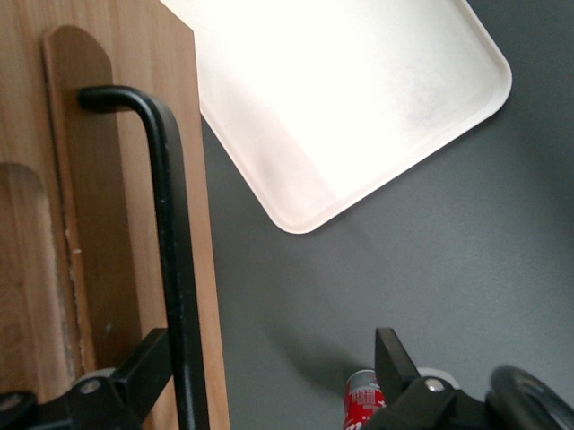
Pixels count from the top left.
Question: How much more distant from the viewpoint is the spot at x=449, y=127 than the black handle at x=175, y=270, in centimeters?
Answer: around 21.9 centimetres

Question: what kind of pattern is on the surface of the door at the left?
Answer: light brown wood grain

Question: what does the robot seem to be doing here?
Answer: it's not certain, but it may be reaching for the red can or working near the wooden door.

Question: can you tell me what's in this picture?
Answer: a wooden door or panel with a black handle is on the left, with a white tray and a red can on a grey surface and black gripper parts along the bottom.

